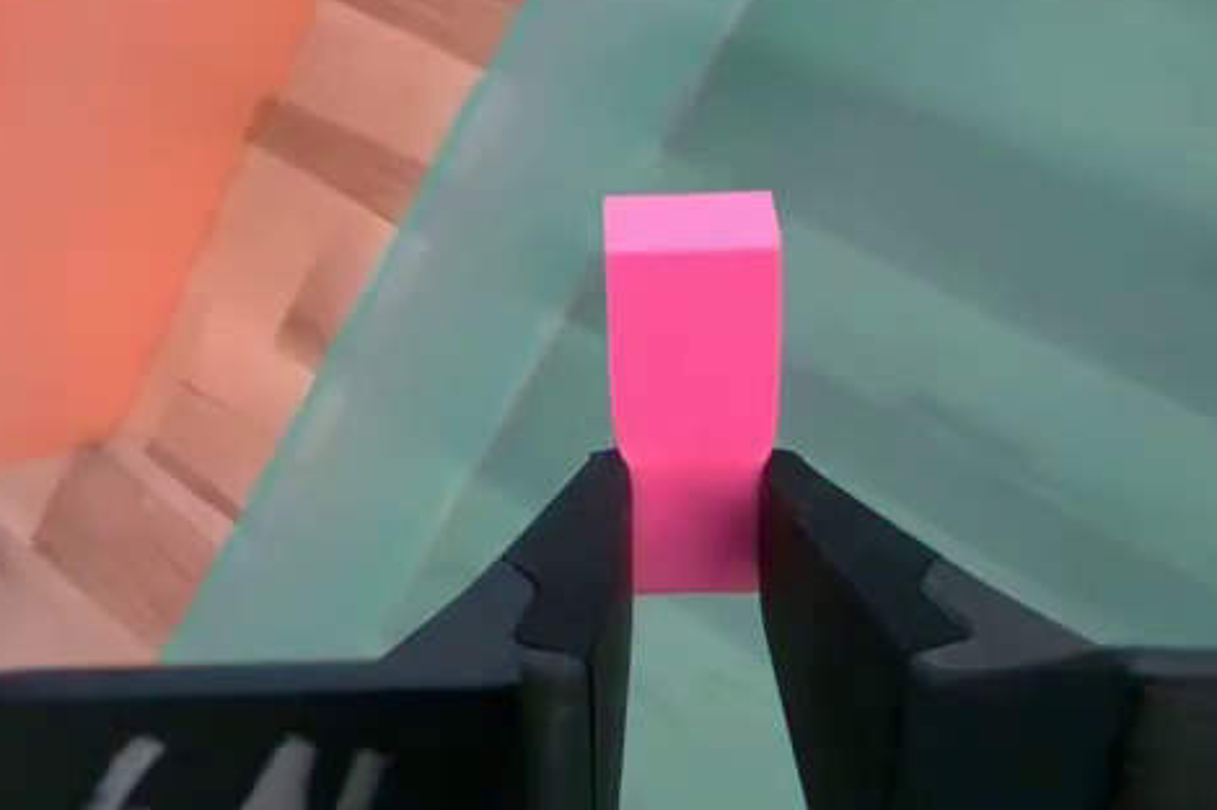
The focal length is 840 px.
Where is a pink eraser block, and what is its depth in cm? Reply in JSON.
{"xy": [695, 283], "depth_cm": 9.2}
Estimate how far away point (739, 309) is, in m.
0.092
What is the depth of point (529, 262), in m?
0.200
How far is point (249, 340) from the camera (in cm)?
22.3
